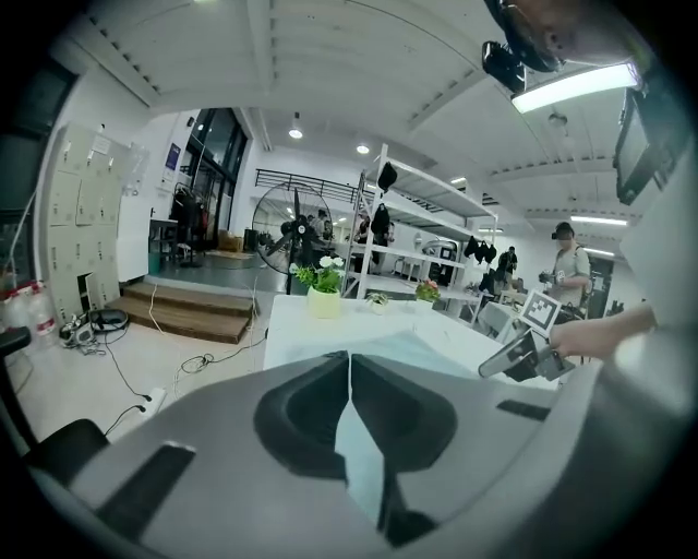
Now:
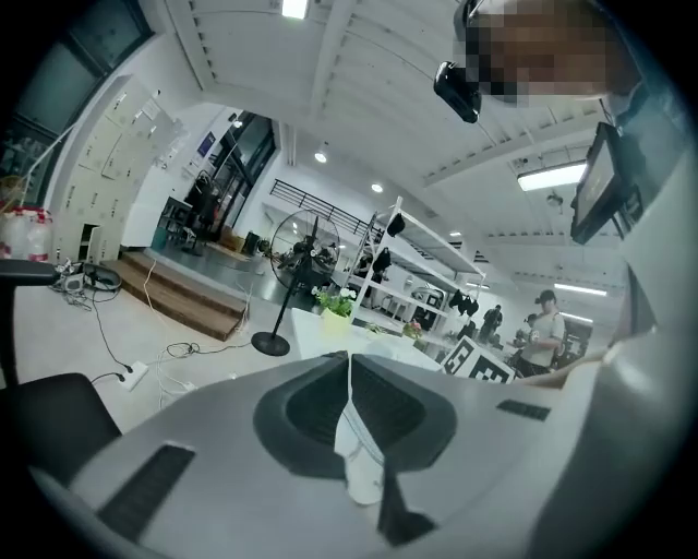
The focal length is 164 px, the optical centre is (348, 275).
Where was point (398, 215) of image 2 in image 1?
[387, 165]
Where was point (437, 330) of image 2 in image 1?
[457, 284]
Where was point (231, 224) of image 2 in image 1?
[226, 226]
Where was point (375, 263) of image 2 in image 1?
[373, 225]
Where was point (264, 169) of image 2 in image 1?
[242, 163]
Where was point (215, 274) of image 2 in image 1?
[219, 280]
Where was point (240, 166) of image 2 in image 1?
[216, 167]
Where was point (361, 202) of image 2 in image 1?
[351, 168]
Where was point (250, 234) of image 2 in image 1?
[247, 231]
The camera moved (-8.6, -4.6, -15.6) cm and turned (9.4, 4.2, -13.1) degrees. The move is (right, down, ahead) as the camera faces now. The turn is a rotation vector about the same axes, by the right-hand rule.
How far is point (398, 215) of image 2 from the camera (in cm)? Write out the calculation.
In image 1: (387, 165)
Lens distortion: too large to triangulate
Estimated depth ≈ 163.5 cm
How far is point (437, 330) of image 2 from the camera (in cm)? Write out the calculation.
In image 1: (457, 284)
Lens distortion: too large to triangulate
Estimated depth ≈ 270.4 cm
